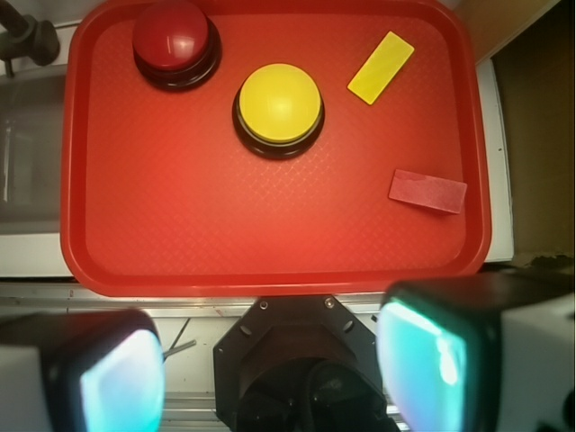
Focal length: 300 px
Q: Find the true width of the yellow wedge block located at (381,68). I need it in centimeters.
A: 3.0 cm
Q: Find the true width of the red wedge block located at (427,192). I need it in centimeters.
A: 3.0 cm
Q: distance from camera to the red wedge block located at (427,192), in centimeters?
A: 28.0 cm
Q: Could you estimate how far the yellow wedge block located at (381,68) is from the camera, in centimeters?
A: 28.6 cm
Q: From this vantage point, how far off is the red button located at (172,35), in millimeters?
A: 267 mm
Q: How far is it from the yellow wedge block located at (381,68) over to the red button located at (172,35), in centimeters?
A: 20.3 cm
